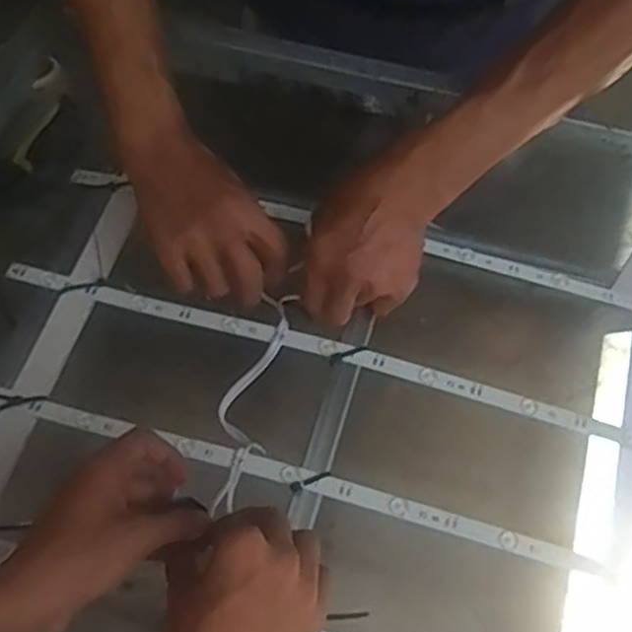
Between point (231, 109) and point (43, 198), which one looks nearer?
point (43, 198)

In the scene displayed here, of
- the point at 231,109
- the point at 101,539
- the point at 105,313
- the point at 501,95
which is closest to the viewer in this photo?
the point at 101,539

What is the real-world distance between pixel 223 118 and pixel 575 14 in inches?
17.47

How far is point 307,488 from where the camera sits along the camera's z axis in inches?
19.80

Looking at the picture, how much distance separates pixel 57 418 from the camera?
1.783 feet

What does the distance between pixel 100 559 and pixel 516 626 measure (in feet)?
1.08

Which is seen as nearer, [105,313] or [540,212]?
[105,313]

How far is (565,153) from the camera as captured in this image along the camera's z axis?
0.78 meters

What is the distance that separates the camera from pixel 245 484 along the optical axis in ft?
1.65

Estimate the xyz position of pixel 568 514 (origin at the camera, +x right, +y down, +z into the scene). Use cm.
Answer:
(21.5, 16.9, 61.7)

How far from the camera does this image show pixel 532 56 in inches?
19.86

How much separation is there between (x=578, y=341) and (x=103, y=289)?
1.370 feet

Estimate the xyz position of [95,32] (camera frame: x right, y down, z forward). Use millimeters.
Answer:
(-153, -197, 541)

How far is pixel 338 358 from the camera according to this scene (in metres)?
0.55

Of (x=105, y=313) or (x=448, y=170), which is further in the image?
(x=105, y=313)

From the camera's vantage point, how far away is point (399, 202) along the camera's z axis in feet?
1.72

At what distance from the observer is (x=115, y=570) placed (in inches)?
15.38

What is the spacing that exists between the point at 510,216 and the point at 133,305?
1.445 feet

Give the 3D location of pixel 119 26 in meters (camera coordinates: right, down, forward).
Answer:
(-0.137, -0.203, 0.545)

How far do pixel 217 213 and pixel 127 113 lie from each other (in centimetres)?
10.7

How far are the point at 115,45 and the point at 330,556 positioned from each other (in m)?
0.43

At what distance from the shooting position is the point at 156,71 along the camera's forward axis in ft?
1.84

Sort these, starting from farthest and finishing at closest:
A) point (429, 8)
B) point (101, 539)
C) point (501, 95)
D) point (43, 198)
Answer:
point (43, 198), point (429, 8), point (501, 95), point (101, 539)
